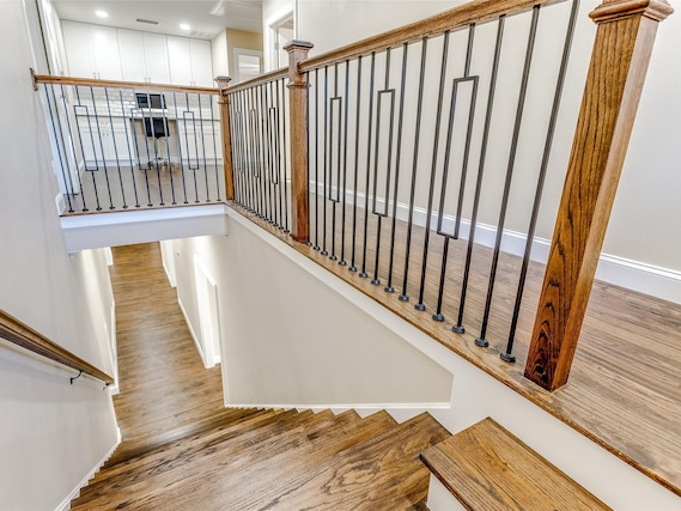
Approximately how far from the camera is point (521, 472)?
957 millimetres

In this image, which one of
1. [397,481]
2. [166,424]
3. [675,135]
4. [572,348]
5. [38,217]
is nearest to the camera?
[572,348]

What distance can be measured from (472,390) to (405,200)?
1.86m

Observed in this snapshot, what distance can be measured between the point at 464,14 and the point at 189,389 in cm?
522

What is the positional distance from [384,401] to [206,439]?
40.8 inches

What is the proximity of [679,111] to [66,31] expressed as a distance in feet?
26.1

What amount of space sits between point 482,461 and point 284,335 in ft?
6.15

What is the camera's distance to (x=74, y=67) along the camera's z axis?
20.3 ft

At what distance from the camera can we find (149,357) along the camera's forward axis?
5.54 m

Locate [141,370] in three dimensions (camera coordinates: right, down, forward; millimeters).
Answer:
(-2828, 1635, 5231)

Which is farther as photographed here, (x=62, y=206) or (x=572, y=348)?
(x=62, y=206)

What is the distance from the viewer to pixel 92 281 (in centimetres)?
391

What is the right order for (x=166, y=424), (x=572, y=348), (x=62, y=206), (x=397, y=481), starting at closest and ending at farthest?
1. (x=572, y=348)
2. (x=397, y=481)
3. (x=62, y=206)
4. (x=166, y=424)

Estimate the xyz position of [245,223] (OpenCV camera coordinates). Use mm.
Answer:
(-776, -264, 3032)

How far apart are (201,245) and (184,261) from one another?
1.40m

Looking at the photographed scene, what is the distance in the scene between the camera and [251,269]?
3.11 m

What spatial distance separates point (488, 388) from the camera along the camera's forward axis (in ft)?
3.72

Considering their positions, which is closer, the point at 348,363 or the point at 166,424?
the point at 348,363

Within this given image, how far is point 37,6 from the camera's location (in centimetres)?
343

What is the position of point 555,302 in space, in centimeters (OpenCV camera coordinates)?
(53, 12, 93)

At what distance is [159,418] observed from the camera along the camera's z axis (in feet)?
14.4

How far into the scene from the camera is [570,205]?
88 centimetres

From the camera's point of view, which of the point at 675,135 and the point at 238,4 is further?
the point at 238,4
